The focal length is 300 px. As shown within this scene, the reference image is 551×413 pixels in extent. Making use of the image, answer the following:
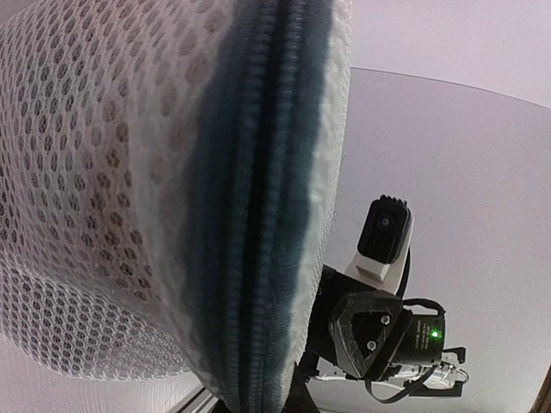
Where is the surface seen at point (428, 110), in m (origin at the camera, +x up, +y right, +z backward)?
(0.267, 0.465, -0.745)

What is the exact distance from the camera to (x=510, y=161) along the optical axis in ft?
2.178

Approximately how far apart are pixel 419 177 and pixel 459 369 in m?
0.522

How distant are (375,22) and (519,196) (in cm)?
63.8

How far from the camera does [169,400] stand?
0.279 m

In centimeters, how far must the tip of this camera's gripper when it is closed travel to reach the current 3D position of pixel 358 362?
11.9

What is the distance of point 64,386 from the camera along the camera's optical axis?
140 mm

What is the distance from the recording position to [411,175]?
0.744 meters

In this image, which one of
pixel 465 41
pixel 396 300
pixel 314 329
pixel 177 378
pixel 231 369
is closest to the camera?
pixel 231 369

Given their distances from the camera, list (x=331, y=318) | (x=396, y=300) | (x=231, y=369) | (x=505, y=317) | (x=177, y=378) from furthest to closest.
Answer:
(x=505, y=317) > (x=177, y=378) > (x=396, y=300) > (x=331, y=318) > (x=231, y=369)

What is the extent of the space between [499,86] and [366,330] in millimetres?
891

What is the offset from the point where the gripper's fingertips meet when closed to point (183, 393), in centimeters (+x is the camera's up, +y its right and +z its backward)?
(-19.4, -10.8, -22.0)

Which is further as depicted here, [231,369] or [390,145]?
[390,145]

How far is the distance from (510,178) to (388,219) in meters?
0.749

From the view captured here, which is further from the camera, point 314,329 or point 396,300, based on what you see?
point 314,329

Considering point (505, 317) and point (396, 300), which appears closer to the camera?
point (396, 300)

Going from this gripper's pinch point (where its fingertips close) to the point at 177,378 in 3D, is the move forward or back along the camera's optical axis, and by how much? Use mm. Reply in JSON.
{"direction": "forward", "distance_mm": 203}

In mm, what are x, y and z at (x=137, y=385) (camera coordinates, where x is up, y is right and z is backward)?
(-174, -124, -222)

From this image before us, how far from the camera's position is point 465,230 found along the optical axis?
690mm

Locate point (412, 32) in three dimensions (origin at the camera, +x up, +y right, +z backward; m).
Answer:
(0.410, 0.348, -0.571)

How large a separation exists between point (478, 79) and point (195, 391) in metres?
1.006

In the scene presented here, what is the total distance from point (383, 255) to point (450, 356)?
32.9cm

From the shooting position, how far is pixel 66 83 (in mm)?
67

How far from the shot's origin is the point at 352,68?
81.0 centimetres

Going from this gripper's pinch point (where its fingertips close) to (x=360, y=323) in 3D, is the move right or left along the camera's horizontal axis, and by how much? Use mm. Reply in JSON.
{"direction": "right", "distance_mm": 66}

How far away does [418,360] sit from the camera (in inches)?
9.16

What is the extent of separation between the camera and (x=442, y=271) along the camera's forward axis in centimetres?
69.7
